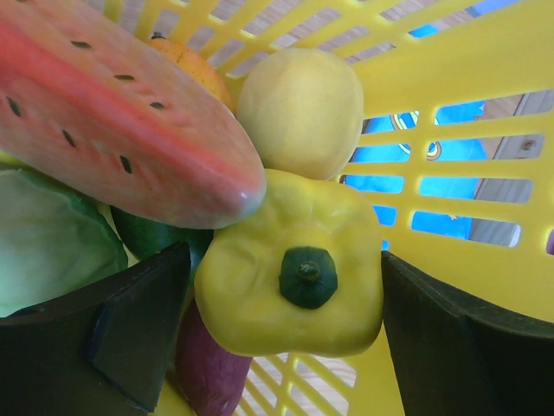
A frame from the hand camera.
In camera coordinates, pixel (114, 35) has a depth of 4 inches.
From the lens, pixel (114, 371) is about 3 inches away.
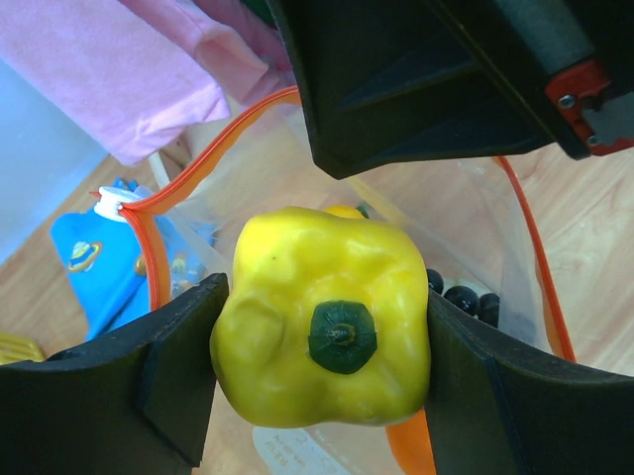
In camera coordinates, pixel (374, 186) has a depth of 16 inches.
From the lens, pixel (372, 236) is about 5 inches away.
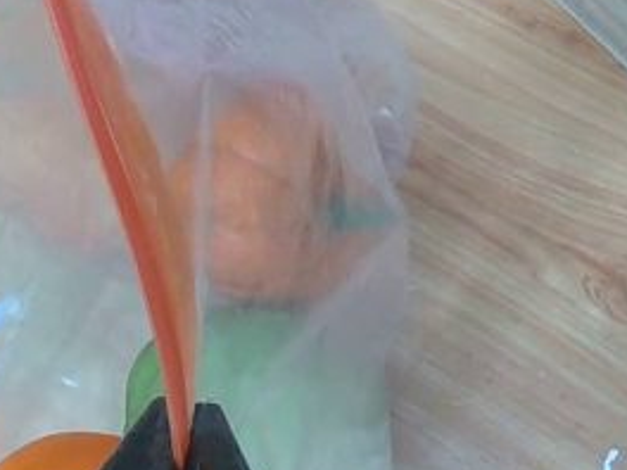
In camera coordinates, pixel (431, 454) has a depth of 15 inches.
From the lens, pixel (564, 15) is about 16 inches away.
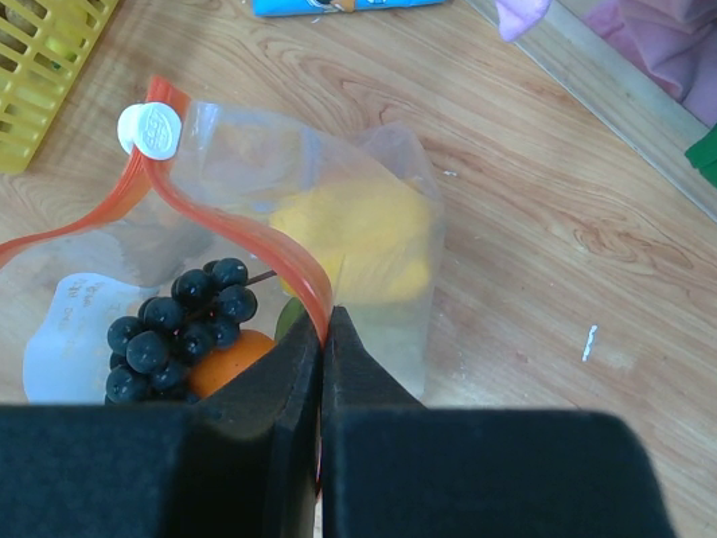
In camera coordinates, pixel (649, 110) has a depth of 13 inches.
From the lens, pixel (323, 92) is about 16 inches away.
